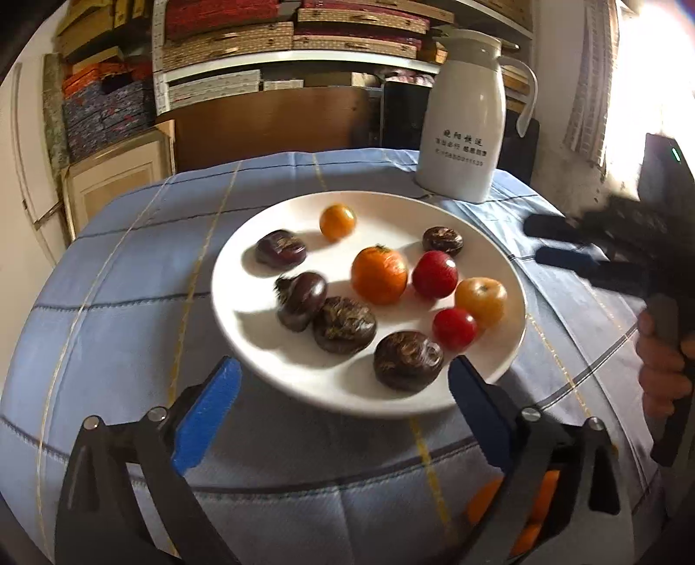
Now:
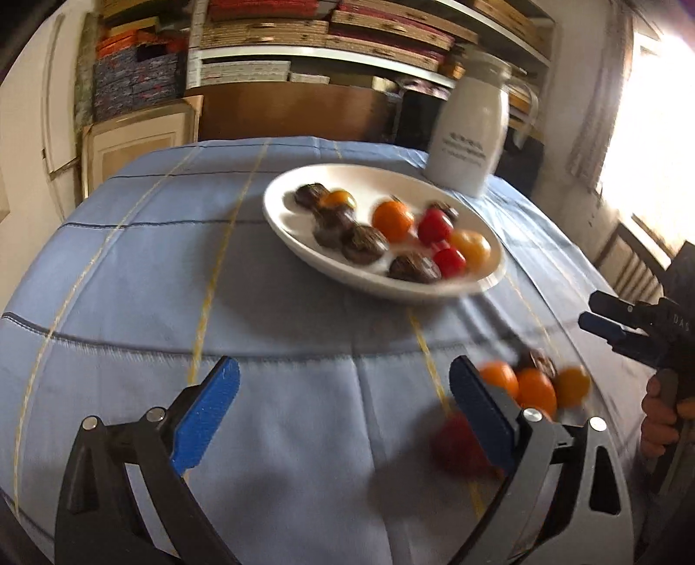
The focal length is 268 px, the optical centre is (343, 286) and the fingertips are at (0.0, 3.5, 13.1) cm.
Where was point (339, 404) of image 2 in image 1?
[322, 542]
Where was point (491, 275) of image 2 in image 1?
[515, 348]
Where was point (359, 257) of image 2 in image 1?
[336, 348]
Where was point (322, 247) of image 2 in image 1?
[289, 333]
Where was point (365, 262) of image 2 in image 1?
[345, 352]
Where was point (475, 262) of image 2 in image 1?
[490, 319]
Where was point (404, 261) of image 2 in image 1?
[393, 352]
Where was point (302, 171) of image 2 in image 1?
[264, 216]
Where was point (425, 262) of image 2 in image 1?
[422, 345]
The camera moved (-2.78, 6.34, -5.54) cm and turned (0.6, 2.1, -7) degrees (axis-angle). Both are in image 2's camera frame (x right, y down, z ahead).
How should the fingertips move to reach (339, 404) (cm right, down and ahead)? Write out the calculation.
In image 1: (322, 542)
Lens distortion: too large to triangulate
Depth by eye ≈ 14.6 cm
Right of the camera ≈ -0.3 cm
Down from the camera ≈ 6.9 cm
From the fingertips = (right, down, depth) - fingertips = (-0.3, 6.9, 14.6) - (0.0, 3.5, 13.1) = (-0.3, 3.4, 1.5) cm
Between the fingers? no
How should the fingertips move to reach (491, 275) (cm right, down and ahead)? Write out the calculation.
In image 1: (515, 348)
Lens distortion: too large to triangulate
Depth by eye ≈ 20.4 cm
Right of the camera ≈ 12.6 cm
Down from the camera ≈ -0.9 cm
From the fingertips = (right, down, depth) - fingertips = (12.6, -0.9, 20.4) - (0.0, 3.5, 13.1) = (12.6, -4.4, 7.3) cm
Between the fingers? no
